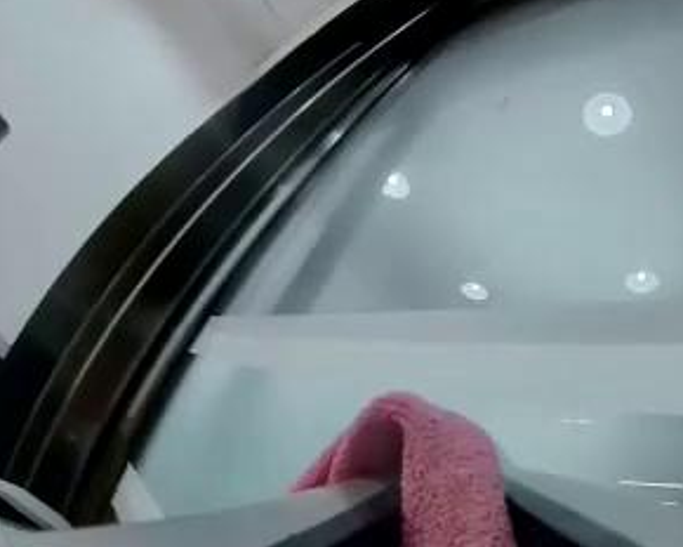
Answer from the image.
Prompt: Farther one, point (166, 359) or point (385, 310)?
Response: Point (166, 359).

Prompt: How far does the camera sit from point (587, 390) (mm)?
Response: 108 millimetres.

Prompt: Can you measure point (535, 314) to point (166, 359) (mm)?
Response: 414 millimetres.

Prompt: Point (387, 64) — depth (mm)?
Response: 667 millimetres.

